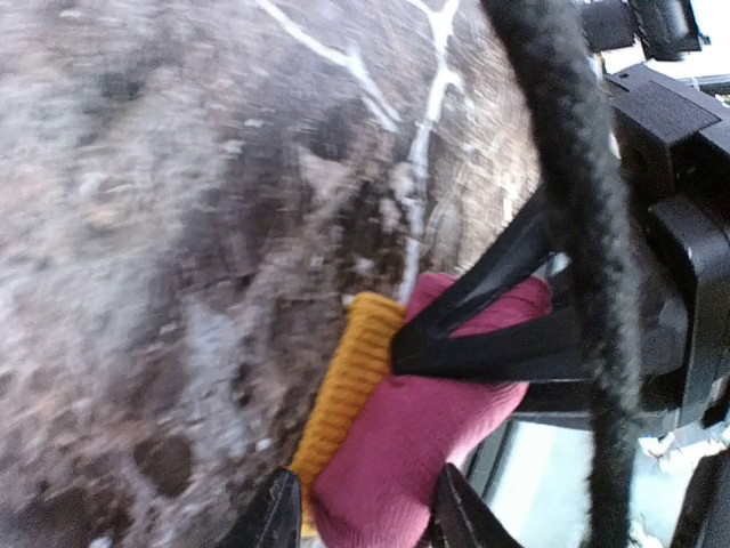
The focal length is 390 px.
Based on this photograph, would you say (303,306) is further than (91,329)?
Yes

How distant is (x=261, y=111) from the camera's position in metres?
0.092

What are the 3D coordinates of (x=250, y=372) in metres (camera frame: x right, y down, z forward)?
(-0.026, 0.024, 0.092)

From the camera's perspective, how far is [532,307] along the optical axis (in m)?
0.102

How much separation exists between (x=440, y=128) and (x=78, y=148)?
12.6 cm

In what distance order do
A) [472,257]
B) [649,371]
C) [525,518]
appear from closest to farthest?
[649,371] → [472,257] → [525,518]

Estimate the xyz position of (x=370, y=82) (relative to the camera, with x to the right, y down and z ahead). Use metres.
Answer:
(0.005, -0.063, 0.118)

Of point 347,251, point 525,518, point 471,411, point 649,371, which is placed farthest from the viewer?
point 525,518

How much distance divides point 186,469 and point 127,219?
0.058 metres

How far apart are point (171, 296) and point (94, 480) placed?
0.045 metres

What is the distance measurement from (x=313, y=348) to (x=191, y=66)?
0.259 ft

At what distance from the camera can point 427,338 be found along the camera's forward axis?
0.353 ft

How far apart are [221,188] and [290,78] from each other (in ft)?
0.125

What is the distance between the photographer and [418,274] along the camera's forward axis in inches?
5.31

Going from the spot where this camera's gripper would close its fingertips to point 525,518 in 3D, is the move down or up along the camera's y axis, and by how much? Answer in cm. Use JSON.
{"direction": "down", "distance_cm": 12.3}

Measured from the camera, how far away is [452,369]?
9.7cm

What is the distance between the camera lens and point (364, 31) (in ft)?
0.381

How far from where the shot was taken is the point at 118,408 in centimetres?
6.9

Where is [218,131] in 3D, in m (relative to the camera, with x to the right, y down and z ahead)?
(-0.032, -0.034, 0.084)

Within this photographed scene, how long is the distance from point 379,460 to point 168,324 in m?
0.061

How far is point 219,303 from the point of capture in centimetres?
8.6

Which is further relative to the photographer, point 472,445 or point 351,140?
point 351,140

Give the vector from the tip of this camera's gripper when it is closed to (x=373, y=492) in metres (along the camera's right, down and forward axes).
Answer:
(0.002, 0.003, -0.002)

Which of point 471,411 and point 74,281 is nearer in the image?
point 74,281

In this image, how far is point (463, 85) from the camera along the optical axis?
159 mm

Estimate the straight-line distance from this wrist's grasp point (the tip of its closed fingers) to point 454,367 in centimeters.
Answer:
3.7

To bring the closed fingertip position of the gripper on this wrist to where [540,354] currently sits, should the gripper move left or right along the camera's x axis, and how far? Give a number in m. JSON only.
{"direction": "right", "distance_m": 0.039}
